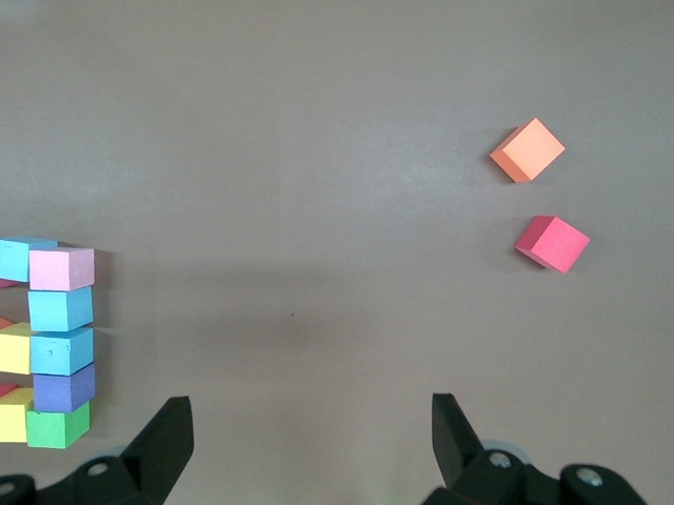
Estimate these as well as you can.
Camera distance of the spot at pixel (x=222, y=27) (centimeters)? Close to 61.2 centimeters.
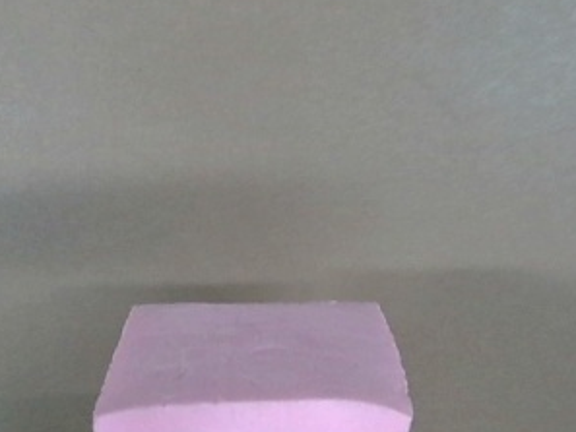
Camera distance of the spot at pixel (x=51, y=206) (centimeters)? Close to 27.8 centimeters.
